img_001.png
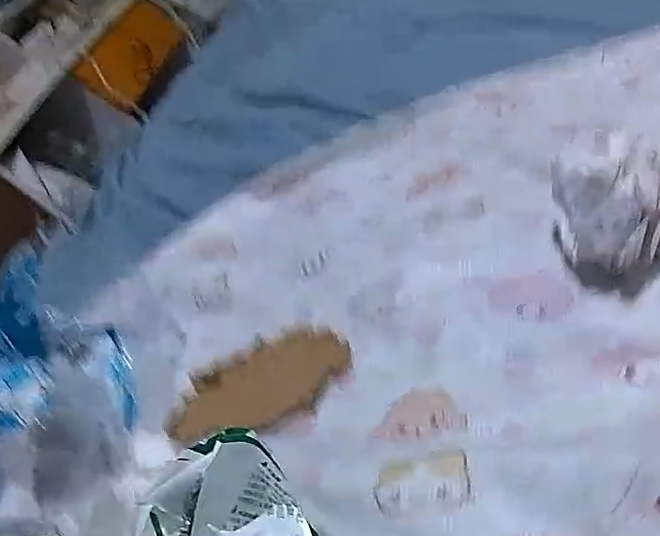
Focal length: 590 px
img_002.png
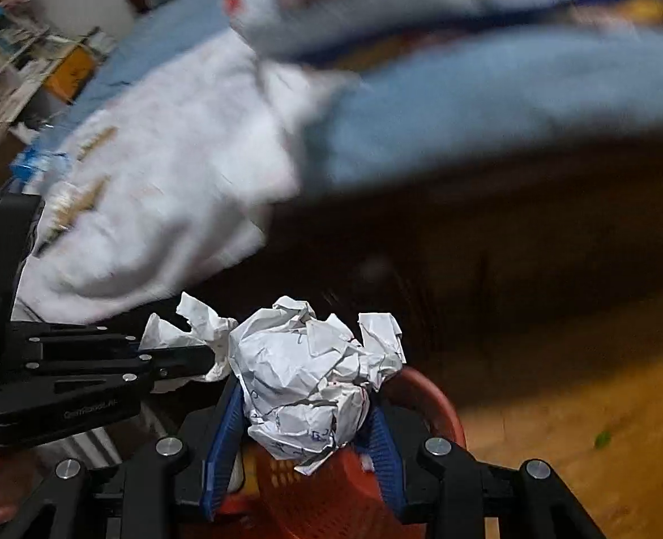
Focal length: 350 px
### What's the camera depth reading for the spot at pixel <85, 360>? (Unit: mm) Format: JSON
{"estimate_mm": 134}

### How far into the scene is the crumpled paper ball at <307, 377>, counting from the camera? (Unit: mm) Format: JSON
{"estimate_mm": 99}

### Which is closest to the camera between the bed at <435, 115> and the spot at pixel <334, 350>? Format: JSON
{"estimate": "spot at pixel <334, 350>"}

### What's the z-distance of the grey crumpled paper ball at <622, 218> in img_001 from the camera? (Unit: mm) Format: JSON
{"estimate_mm": 171}

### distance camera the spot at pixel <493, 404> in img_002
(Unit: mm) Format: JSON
{"estimate_mm": 552}

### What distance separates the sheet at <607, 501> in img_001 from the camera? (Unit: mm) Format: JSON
{"estimate_mm": 126}

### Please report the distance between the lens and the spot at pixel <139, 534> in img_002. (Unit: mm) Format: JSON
{"estimate_mm": 42}

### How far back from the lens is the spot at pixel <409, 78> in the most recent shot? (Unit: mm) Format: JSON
{"estimate_mm": 222}

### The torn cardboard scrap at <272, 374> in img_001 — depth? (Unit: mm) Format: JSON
{"estimate_mm": 247}

